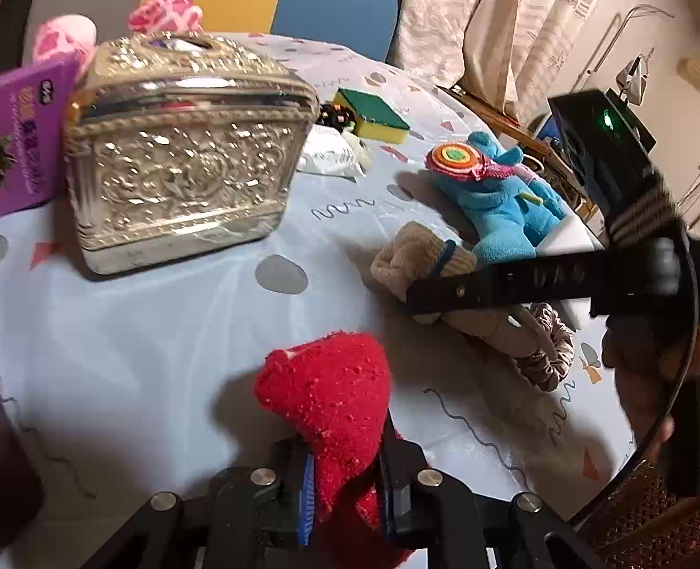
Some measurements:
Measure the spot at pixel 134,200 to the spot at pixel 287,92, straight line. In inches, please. 3.4 in
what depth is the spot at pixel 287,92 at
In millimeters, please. 137 mm
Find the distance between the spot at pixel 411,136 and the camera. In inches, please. 17.8 in
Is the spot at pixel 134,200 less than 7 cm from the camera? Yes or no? No
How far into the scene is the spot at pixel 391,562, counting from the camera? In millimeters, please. 67 mm
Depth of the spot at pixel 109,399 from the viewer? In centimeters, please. 10.5 cm
